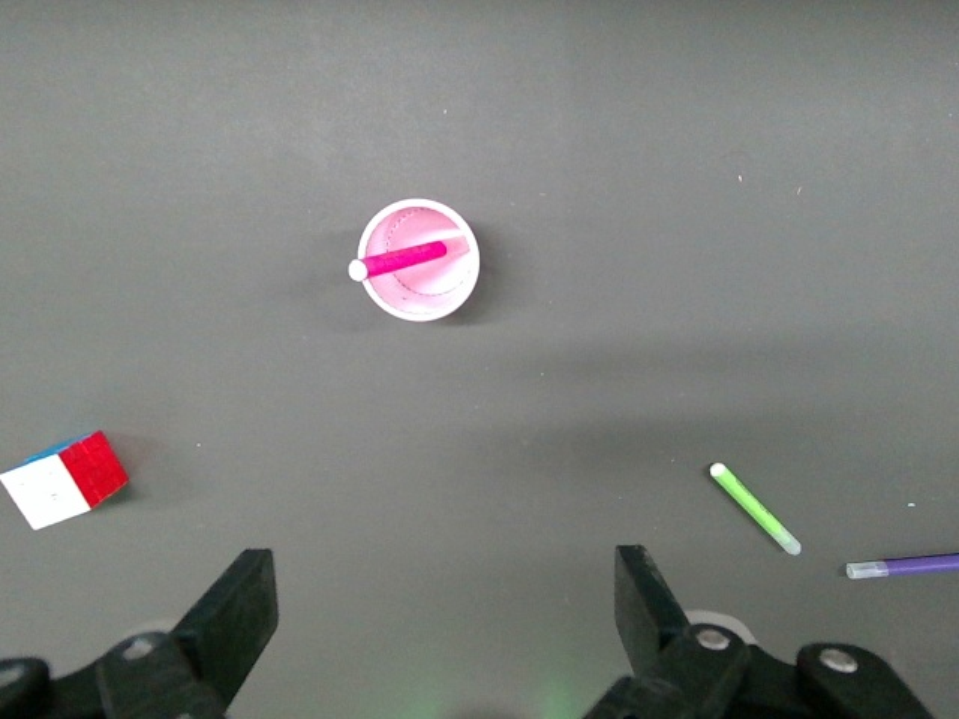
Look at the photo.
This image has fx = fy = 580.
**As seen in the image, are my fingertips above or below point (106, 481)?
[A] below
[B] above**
[A]

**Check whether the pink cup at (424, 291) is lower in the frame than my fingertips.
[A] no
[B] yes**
[A]

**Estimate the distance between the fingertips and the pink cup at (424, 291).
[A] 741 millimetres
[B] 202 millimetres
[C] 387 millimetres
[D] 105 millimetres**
[C]

